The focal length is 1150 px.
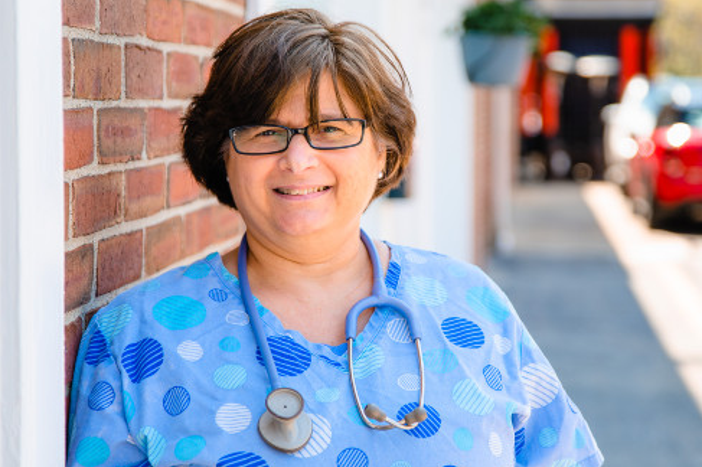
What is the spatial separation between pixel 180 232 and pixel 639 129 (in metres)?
12.7

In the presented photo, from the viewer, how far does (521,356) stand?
5.87 feet

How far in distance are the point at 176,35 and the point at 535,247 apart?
9898mm

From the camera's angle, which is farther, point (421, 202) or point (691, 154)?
point (691, 154)

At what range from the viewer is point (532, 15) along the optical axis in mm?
6165

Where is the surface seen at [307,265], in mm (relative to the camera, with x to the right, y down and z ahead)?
(-65, 49, 1747)

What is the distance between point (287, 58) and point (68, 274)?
430 mm

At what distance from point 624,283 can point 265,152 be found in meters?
8.19

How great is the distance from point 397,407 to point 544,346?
563 cm

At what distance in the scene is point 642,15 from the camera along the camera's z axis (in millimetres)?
27909

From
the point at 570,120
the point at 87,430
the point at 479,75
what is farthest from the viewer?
the point at 570,120

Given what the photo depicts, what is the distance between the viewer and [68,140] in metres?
1.62

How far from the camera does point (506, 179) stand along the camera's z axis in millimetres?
12881

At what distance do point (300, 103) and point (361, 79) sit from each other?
99 millimetres

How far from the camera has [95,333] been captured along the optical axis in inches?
64.7

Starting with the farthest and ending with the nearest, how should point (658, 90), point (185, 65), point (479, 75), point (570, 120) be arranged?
point (570, 120) > point (658, 90) > point (479, 75) > point (185, 65)

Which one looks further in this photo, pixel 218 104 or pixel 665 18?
pixel 665 18

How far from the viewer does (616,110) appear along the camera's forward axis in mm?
18028

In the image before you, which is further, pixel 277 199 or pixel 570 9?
pixel 570 9

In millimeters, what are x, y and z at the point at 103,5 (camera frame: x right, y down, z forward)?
(-371, -342, 1748)

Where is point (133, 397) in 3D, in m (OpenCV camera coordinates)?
(-0.29, 0.22, 1.56)

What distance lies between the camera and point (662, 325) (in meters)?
7.79

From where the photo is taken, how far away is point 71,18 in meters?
1.62
